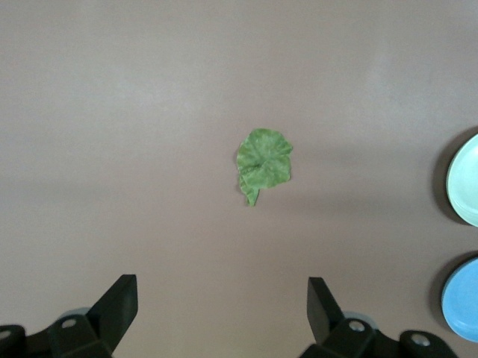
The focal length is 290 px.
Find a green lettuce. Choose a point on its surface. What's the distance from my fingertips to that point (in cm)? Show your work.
Where the fingertips would meet: pixel (223, 291), depth ≈ 16.4 cm
Green lettuce: pixel (264, 152), depth ≈ 53.8 cm
Forward = object depth − fingertip depth = 53.8 − 16.4 = 37.4 cm
Right of the fingertips ≈ 5.4 cm
Down from the fingertips ≈ -11.7 cm
Total distance = √(forward² + right² + down²) = √(37.4² + 5.4² + (-11.7)²) = 39.6 cm
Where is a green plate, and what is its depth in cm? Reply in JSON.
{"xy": [461, 180], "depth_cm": 53.8}
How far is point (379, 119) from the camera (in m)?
0.530
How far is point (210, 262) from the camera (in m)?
0.585
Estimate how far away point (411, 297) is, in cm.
59.6
